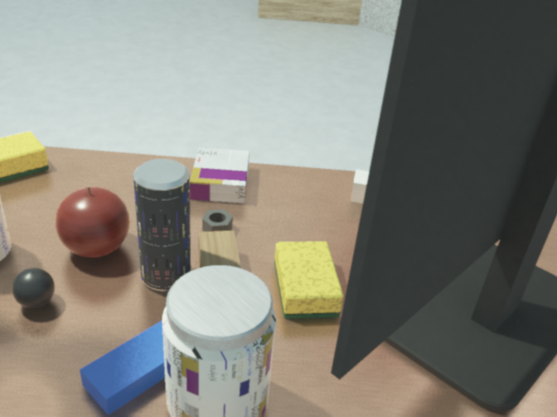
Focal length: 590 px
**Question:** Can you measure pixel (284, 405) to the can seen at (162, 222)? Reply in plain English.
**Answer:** The segment joining pixel (284, 405) and the can seen at (162, 222) has a length of 202 mm.

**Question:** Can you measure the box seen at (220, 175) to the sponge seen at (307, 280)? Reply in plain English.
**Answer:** The segment joining the box seen at (220, 175) and the sponge seen at (307, 280) has a length of 219 mm.

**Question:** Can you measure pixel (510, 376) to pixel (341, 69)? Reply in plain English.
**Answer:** The segment joining pixel (510, 376) and pixel (341, 69) has a length of 2483 mm.

